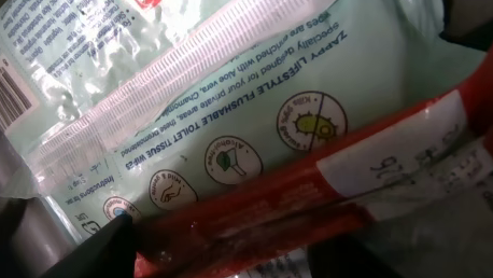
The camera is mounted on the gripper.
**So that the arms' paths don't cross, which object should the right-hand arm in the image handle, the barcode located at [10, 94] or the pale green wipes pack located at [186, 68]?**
the pale green wipes pack

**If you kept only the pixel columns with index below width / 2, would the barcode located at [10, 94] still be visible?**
yes

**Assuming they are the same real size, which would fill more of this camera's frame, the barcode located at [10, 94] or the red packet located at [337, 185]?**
the red packet

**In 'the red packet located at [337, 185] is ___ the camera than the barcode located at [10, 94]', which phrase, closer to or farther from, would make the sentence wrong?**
farther from

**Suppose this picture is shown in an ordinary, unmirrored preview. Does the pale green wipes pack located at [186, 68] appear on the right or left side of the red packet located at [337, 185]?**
left

